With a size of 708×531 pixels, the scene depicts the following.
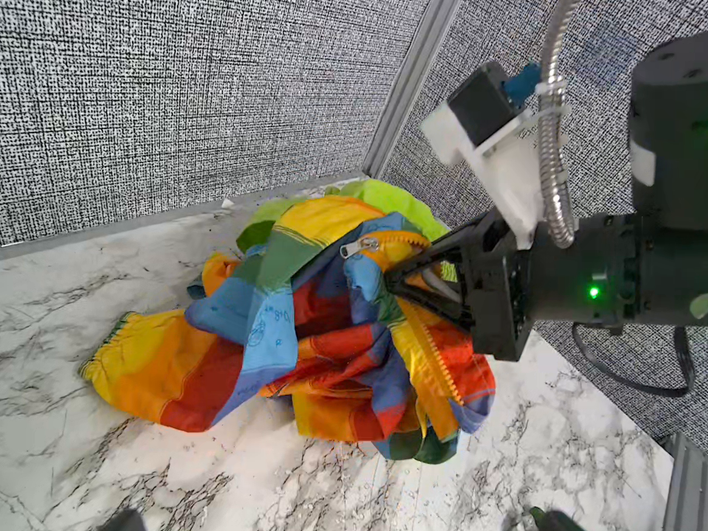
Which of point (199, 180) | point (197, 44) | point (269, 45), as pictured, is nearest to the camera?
point (197, 44)

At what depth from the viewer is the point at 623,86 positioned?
2.027 ft

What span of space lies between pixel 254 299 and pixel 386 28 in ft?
1.89

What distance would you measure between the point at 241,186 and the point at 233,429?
1.328 feet

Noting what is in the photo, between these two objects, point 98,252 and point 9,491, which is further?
point 98,252

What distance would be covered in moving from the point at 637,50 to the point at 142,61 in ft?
2.11

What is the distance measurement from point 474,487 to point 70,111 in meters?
0.59

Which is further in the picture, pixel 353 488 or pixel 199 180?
pixel 199 180

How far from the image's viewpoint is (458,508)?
424mm

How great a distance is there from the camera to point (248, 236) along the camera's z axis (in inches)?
18.77

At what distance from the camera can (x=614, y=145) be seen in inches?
25.18

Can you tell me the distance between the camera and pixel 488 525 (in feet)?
1.40

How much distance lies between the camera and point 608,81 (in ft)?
2.06

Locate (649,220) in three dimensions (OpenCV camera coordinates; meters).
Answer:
(0.137, -0.019, 0.198)

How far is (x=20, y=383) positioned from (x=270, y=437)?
0.23 metres

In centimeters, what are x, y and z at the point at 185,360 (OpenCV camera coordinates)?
(-15.7, 8.4, 36.8)

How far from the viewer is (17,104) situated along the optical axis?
0.40 metres

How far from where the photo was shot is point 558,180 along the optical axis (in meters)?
0.21

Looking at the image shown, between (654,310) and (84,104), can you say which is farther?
(84,104)

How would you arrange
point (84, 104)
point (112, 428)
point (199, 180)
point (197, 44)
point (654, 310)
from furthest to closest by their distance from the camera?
point (199, 180) → point (197, 44) → point (84, 104) → point (112, 428) → point (654, 310)

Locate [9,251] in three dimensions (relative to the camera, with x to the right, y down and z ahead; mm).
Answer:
(-370, -13, 423)

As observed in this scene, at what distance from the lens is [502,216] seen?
246 mm

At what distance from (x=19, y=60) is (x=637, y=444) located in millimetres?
882
